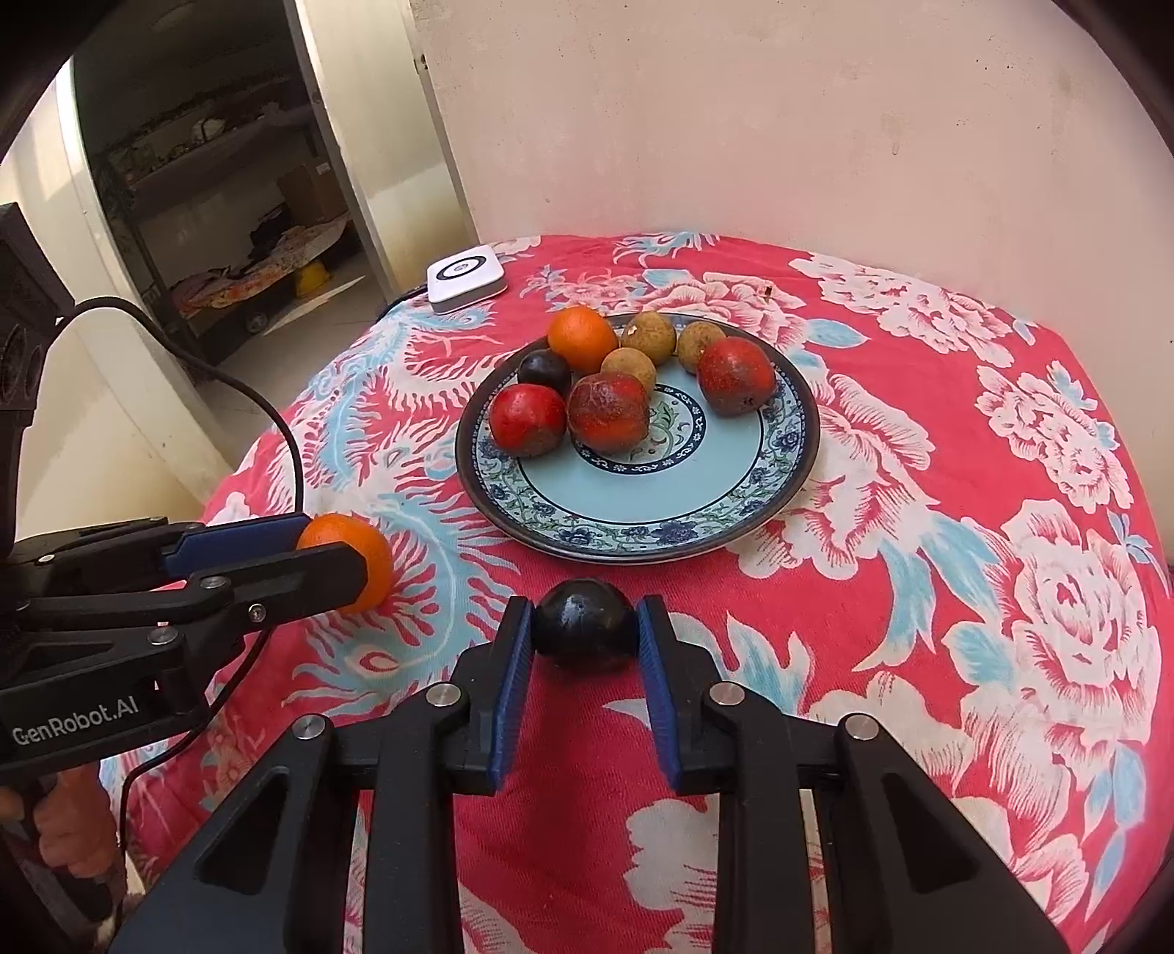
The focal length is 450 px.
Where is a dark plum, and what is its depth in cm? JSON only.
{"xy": [585, 624], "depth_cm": 11.2}
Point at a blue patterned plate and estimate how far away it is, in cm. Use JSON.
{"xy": [632, 506], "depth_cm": 16.1}
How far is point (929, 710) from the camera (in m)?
0.096
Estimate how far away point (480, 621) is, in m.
0.145
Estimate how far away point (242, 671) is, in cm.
13.9
